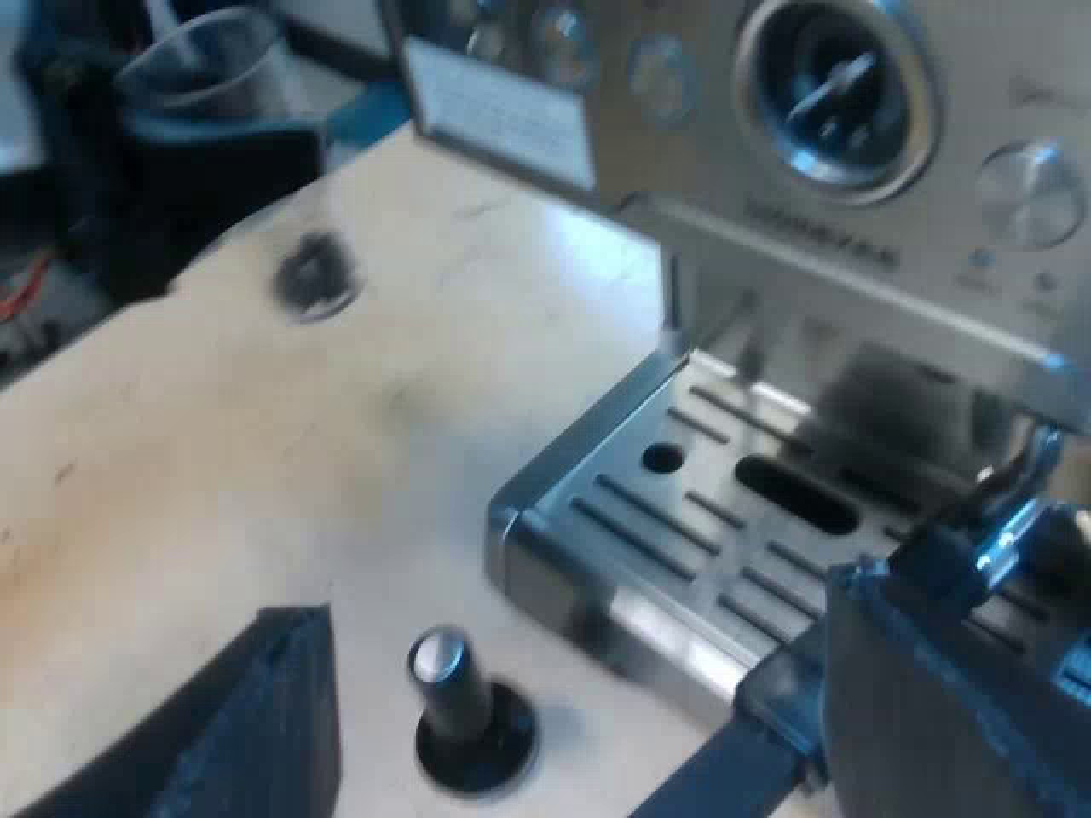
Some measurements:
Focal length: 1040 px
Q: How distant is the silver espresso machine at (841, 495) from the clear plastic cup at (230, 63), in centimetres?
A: around 28.5 cm
